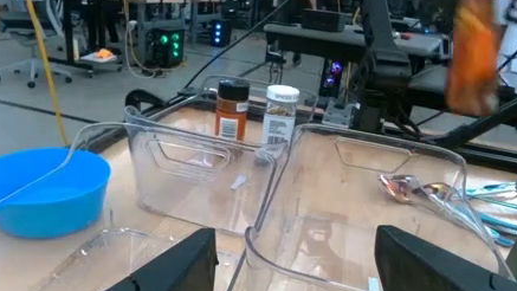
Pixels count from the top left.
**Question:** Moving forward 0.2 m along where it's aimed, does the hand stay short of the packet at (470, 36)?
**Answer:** yep

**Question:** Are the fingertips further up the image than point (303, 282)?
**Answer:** yep

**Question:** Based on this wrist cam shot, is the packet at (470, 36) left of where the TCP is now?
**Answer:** nope

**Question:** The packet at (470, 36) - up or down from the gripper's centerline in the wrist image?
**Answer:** up

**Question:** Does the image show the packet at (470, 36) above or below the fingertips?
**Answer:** above

